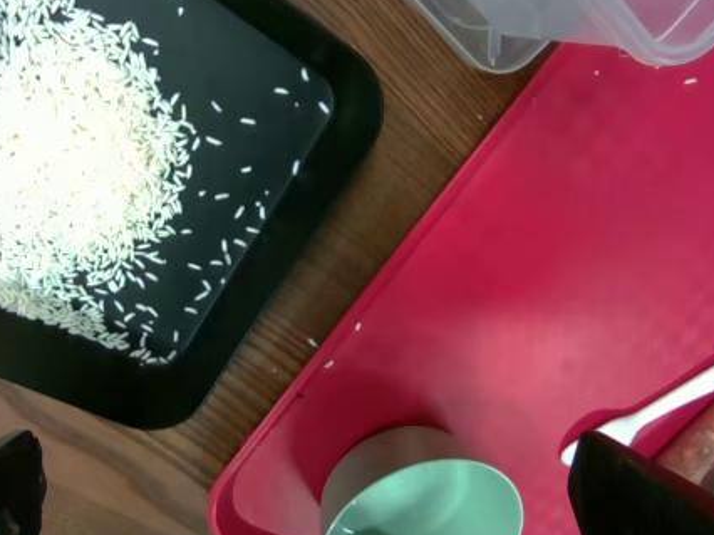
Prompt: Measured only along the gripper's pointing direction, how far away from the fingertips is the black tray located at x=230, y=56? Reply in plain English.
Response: Something like 178 mm.

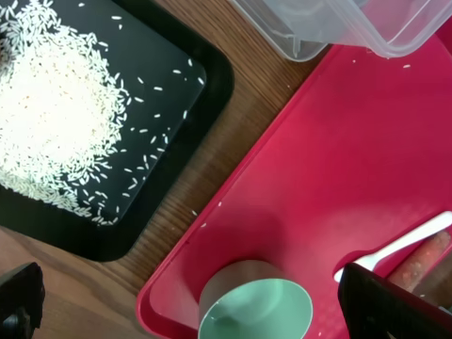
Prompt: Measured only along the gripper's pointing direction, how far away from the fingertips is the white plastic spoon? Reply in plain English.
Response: Something like 224 mm.

